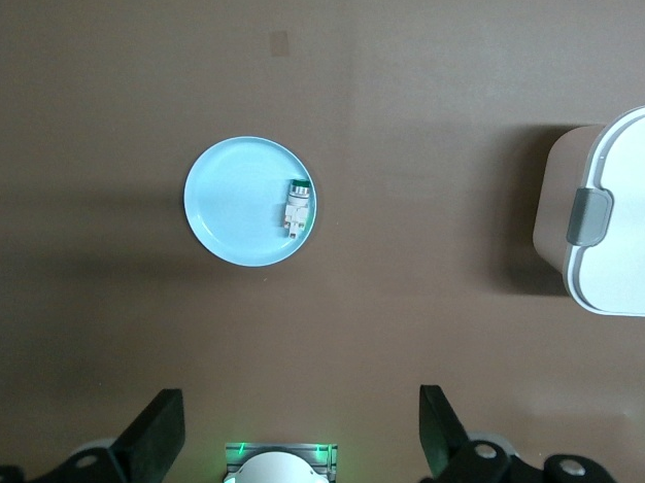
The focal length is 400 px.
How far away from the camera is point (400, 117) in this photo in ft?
1.797

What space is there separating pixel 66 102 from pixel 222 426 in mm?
558

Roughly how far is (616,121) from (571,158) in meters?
0.075

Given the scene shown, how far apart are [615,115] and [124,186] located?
2.295 feet

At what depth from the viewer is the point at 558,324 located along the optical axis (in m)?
0.638

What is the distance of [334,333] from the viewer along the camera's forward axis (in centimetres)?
64.0

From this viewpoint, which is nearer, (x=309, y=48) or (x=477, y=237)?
(x=309, y=48)

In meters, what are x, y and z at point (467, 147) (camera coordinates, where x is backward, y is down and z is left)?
(-0.560, -0.132, -0.204)

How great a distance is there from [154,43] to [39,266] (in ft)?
1.215

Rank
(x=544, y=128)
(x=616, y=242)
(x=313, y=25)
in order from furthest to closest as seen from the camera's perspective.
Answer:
(x=544, y=128) → (x=313, y=25) → (x=616, y=242)

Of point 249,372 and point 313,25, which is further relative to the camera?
point 249,372

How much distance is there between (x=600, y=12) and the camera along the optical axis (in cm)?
51.2

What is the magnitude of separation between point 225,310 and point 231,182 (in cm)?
20.2

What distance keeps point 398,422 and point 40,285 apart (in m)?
0.622

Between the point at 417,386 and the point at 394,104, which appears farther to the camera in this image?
the point at 417,386

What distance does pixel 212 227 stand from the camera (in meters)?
0.584

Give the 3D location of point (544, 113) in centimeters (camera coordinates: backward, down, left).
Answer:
(-54.7, -17.7, -30.8)

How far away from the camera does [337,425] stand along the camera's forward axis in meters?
0.691

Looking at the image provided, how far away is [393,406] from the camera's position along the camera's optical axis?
2.231ft

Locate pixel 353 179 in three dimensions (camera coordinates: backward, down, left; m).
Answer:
(-0.572, -0.088, -0.045)

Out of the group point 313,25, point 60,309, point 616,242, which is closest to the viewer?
point 616,242

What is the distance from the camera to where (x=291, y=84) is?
535 mm

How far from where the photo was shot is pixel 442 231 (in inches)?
23.38
